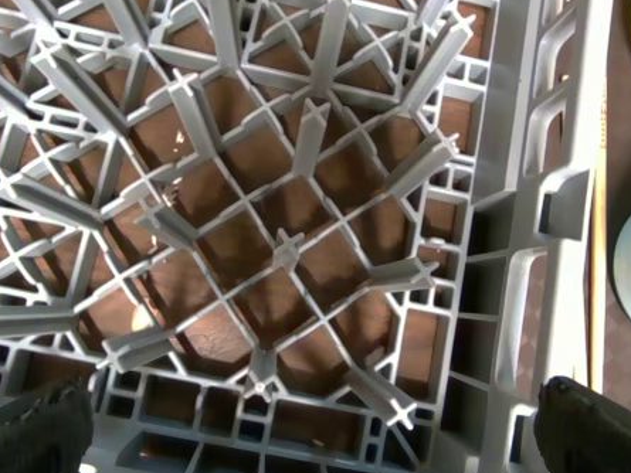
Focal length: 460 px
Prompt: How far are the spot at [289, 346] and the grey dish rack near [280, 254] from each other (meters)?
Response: Roughly 0.06m.

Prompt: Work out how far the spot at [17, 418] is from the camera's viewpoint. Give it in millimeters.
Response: Roughly 72mm from the viewpoint.

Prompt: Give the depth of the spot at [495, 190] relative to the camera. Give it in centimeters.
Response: The spot at [495, 190] sits about 24cm away.

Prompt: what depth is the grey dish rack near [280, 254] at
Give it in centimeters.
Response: 23cm or so.

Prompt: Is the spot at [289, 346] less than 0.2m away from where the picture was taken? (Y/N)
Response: N

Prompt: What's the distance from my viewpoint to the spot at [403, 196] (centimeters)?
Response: Depth: 25cm.

